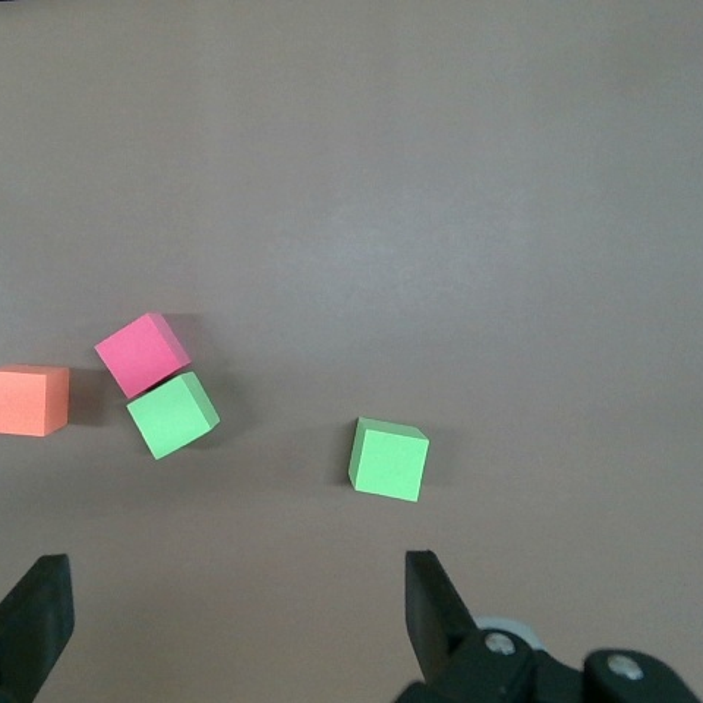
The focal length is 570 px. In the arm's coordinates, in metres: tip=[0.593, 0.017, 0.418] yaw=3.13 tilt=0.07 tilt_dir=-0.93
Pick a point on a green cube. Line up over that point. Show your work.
Green cube: at (175, 413)
Spot straight below the gripper: (280, 387)
Error right in the image: about -0.096 m
Error up in the image: about -0.016 m
Image right, in the arm's axes = (cos(yaw), sin(yaw)) = (cos(3.13), sin(3.13)) = (-1.000, 0.012)
Image up, in the arm's axes = (-sin(yaw), cos(yaw)) = (-0.012, -1.000)
Move = error right * image right + error up * image up = -0.096 * (-1.000, 0.012) + (-0.016) * (-0.012, -1.000) = (0.096, 0.015) m
New position = tip + move = (0.593, 0.017) + (0.096, 0.015) = (0.689, 0.032) m
Distance to move = sqrt(0.096^2 + 0.015^2) = 0.097 m
Lined up before moving (within 0.02 m)? 0.097 >= 0.02, so no
